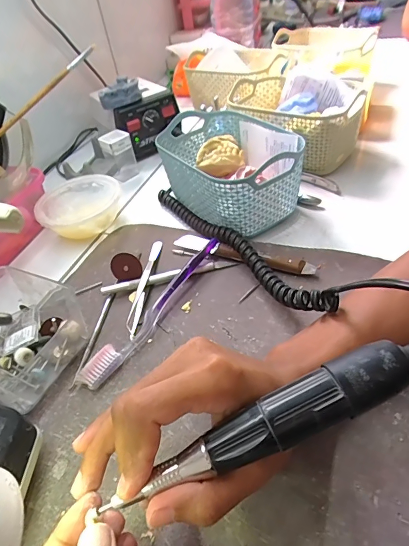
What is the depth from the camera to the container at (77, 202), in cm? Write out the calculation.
Edge pixels: (34, 207), (119, 206)
True size across the view ~ 10.6 cm
Size in pixels = sqrt((119 - 34)**2 + (207 - 206)**2) = 85 px
Focal length ~ 390 px
Depth = focal length * true size / size in pixels = 390 * 10.6 / 85 = 48.6 cm
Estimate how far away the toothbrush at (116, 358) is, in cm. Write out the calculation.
Edge pixels: (218, 243), (77, 384)
True size across the view ~ 18.5 cm
Size in pixels = sqrt((218 - 77)**2 + (384 - 243)**2) = 199 px
Depth = focal length * true size / size in pixels = 390 * 18.5 / 199 = 36.3 cm
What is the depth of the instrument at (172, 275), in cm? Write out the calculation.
Edge pixels: (101, 291), (234, 262)
True size across the view ~ 13.8 cm
Size in pixels = sqrt((234 - 101)**2 + (291 - 262)**2) = 136 px
Depth = focal length * true size / size in pixels = 390 * 13.8 / 136 = 39.6 cm
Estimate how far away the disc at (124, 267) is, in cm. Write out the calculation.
Edge pixels: (110, 267), (142, 267)
True size across the view ~ 3.3 cm
Size in pixels = 142 - 110 = 32 px
Depth = focal length * true size / size in pixels = 390 * 3.3 / 32 = 40.2 cm
